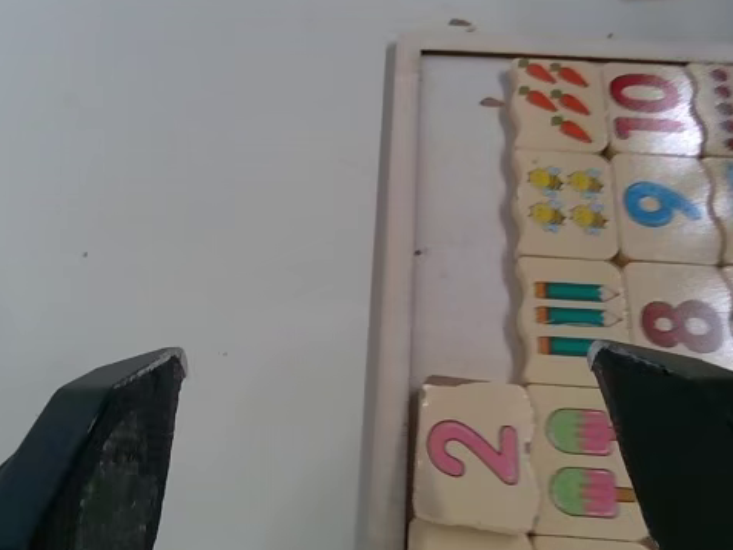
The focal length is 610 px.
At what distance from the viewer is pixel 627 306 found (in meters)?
0.163

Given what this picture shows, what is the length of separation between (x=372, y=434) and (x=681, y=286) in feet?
0.302

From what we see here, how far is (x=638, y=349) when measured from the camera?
0.097 metres

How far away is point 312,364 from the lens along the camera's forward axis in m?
0.155

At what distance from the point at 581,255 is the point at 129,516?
0.136 m

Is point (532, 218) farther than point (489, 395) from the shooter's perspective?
Yes

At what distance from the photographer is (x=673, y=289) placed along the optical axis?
16.5 centimetres

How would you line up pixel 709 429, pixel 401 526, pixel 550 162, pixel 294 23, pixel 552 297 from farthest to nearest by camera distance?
pixel 294 23 > pixel 550 162 > pixel 552 297 > pixel 401 526 > pixel 709 429

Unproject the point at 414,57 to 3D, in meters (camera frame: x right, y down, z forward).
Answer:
(0.016, -0.072, 0.204)

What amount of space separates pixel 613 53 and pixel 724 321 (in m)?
0.097

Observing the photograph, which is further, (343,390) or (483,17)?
(483,17)

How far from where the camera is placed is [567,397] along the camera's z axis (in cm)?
15.1

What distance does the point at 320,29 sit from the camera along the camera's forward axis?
0.210 meters

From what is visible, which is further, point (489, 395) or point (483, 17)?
point (483, 17)

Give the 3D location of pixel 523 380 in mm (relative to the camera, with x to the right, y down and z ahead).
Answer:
(39, 27, 154)

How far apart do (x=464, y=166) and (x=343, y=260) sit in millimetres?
48

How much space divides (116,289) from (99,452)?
0.107 meters

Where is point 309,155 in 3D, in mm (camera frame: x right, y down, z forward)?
(-17, -36, 186)

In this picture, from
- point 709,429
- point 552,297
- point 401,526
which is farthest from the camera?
point 552,297

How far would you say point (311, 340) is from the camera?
15.8cm

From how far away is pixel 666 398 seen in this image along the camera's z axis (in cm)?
8.3

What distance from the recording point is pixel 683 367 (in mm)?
83

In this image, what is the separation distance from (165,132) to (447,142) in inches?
3.46
